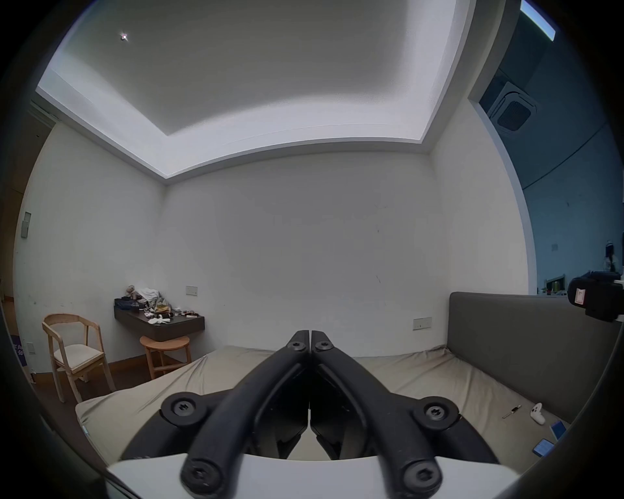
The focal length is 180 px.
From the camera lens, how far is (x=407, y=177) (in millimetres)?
1509

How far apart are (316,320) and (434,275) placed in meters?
1.058

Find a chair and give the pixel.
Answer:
[75, 351]

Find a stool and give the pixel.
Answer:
(166, 351)

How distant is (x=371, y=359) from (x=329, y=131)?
83.12 inches

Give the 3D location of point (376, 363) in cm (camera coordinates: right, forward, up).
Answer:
(48.4, 116.7, -84.9)

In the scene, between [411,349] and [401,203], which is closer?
[411,349]

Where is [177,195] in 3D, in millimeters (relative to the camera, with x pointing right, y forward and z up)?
(-1746, 1921, 721)

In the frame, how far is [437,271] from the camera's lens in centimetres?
133.2

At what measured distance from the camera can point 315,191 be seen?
1.614 metres

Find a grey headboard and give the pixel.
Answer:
[522,343]

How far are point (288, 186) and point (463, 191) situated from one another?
1.517m

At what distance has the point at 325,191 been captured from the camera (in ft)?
5.252

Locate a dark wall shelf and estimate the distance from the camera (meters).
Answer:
(162, 323), 1.102 meters

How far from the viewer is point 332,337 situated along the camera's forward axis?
1385 millimetres

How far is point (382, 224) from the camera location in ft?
4.836

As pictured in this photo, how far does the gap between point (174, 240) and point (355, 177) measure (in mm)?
2125

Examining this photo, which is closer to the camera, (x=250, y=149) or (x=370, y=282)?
(x=370, y=282)

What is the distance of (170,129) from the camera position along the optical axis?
1403 millimetres

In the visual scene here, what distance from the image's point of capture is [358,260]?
1457 mm

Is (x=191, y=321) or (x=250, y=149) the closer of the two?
(x=191, y=321)
